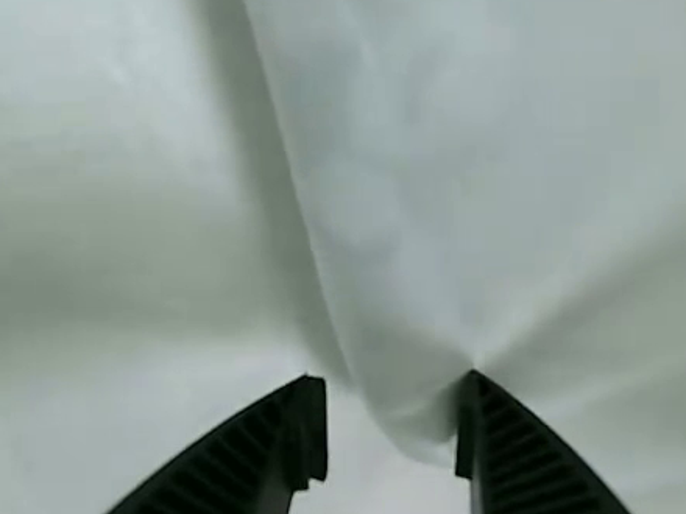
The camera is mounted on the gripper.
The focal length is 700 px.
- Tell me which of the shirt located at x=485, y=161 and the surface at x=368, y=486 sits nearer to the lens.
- The shirt located at x=485, y=161
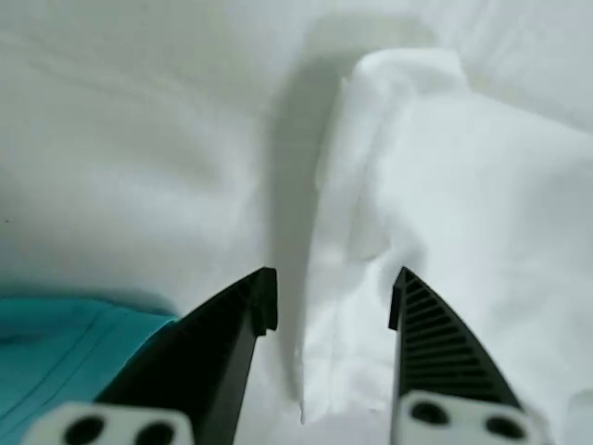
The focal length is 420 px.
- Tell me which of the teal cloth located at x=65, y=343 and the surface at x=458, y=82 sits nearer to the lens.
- The surface at x=458, y=82
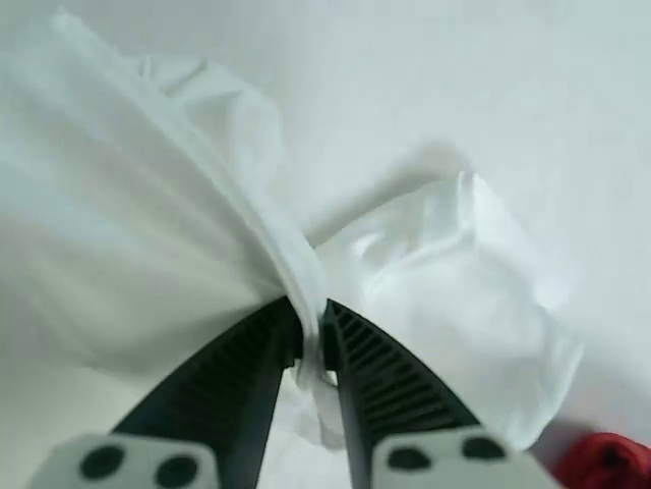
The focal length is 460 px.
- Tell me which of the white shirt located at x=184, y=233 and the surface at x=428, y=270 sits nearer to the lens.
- The white shirt located at x=184, y=233
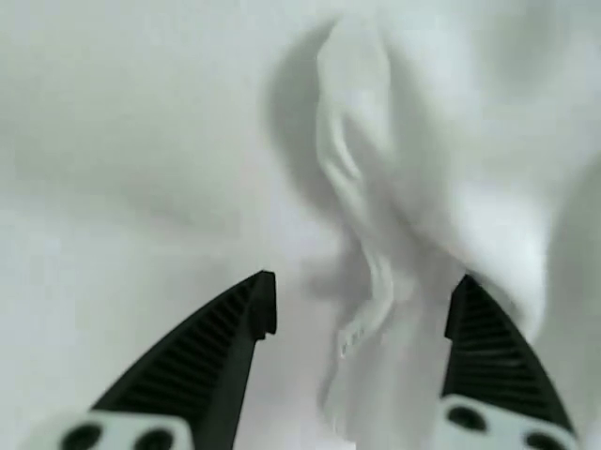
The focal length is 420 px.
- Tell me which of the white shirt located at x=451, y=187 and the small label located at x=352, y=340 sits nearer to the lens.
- The white shirt
